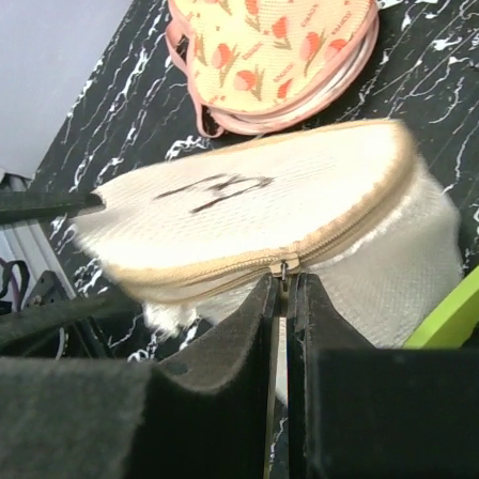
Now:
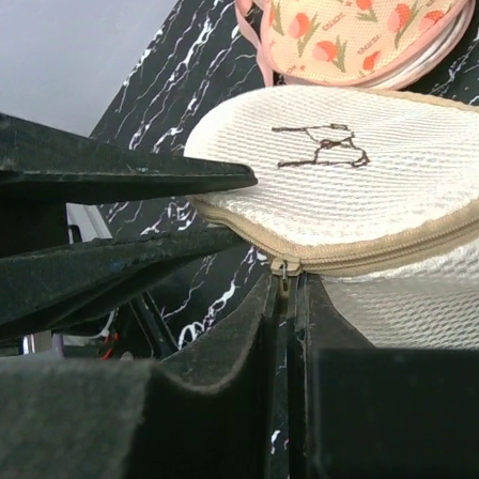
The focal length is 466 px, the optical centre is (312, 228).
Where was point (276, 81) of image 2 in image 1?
[204, 111]
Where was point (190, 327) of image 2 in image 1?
[135, 355]
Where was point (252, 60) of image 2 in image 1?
[184, 89]
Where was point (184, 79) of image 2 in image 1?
[123, 109]
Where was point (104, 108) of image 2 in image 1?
[52, 139]
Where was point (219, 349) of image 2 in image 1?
on the gripper
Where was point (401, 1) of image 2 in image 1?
[311, 29]
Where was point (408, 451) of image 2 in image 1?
on the gripper
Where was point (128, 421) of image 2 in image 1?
on the gripper
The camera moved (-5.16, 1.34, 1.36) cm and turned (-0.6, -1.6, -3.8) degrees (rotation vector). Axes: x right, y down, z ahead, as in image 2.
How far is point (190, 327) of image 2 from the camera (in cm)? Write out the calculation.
In image 1: (135, 355)
Lens distortion: small
Corrected for the turn = (135, 355) rotated by (0.6, 1.6, 3.8) degrees = (142, 337)
Parallax in x = 142 - 190 = -48 px
Pixels from centre = 142 - 312 = -170 px
Depth = (focal length * move right - pixels from centre * move ahead) / parallax = (466 * (-5.16) - (-170) * 1.36) / (-48) = (-2404.56 - (-231.2)) / (-48) = -2173.36 / (-48) = 45.3 cm
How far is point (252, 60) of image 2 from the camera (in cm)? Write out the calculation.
In image 1: (184, 89)
Lens distortion: small
Corrected for the turn = (184, 89) rotated by (0.6, 1.6, 3.8) degrees = (207, 77)
Parallax in x = 207 - 252 = -45 px
Pixels from centre = 207 - 312 = -105 px
Depth = (focal length * move right - pixels from centre * move ahead) / parallax = (466 * (-5.16) - (-105) * 1.36) / (-45) = (-2404.56 - (-142.8)) / (-45) = -2261.76 / (-45) = 50.3 cm
